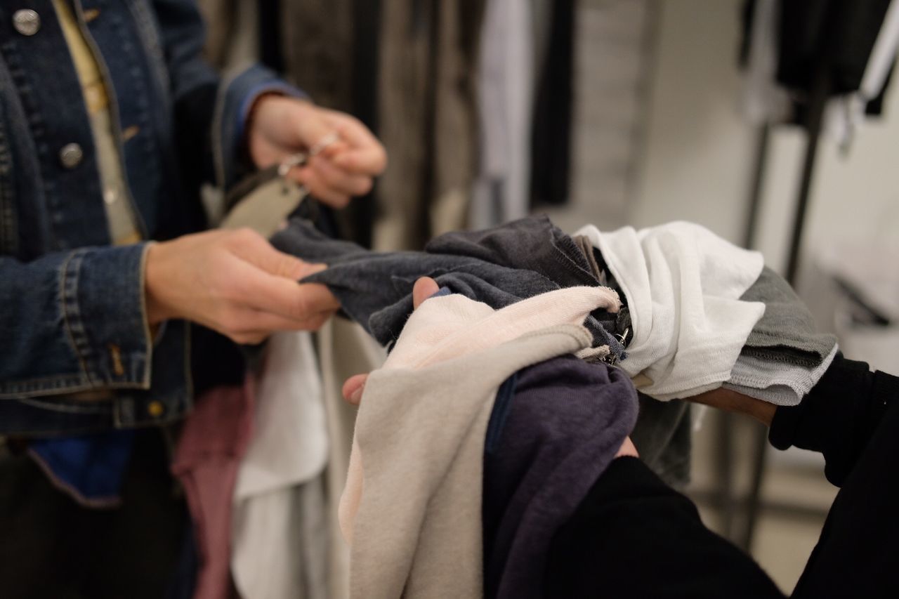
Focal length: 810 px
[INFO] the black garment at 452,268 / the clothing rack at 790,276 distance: 95.0 centimetres.
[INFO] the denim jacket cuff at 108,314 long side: 13.4 centimetres.
